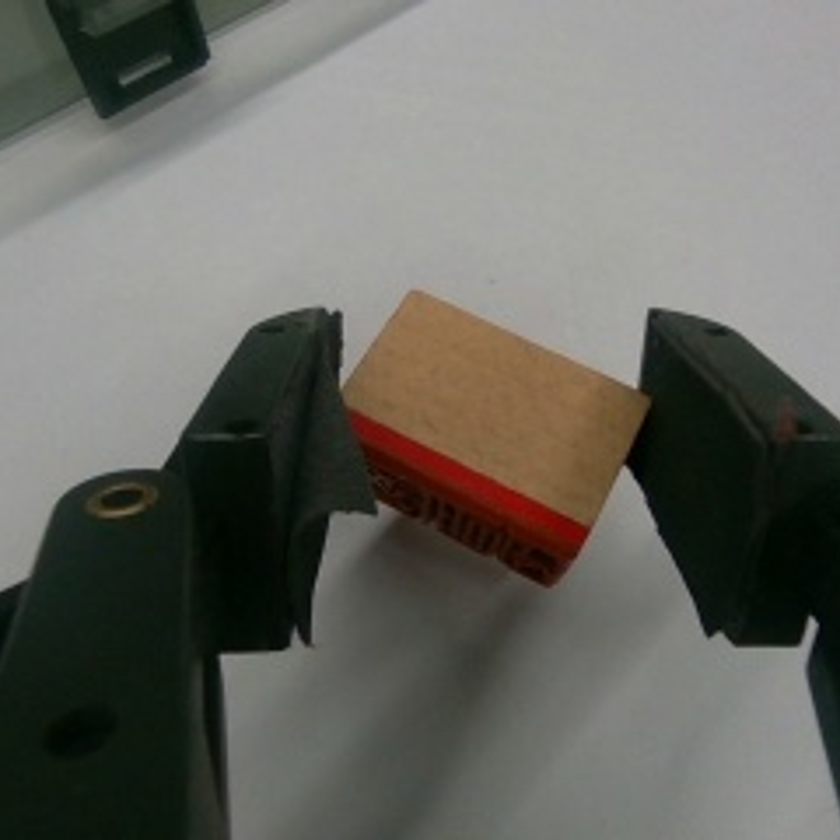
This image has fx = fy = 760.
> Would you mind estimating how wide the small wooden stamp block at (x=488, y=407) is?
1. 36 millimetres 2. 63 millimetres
1. 36 millimetres
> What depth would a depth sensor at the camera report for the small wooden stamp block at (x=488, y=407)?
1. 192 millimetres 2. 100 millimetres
2. 100 millimetres
